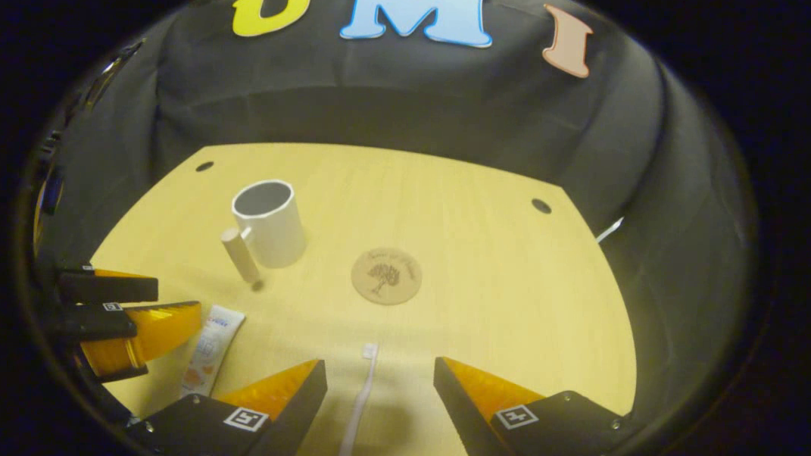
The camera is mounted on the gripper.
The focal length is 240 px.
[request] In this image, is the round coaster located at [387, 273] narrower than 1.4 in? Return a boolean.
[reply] False
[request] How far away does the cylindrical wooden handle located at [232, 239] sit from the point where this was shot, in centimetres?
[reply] Roughly 20 cm.
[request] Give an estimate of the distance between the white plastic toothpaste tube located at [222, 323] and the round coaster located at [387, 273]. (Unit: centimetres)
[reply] Just about 22 cm.
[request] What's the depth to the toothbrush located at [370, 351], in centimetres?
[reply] Approximately 24 cm.
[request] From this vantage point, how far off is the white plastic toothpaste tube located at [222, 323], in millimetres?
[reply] Somewhere near 227 mm.
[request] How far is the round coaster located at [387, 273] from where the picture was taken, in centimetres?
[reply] Around 31 cm.
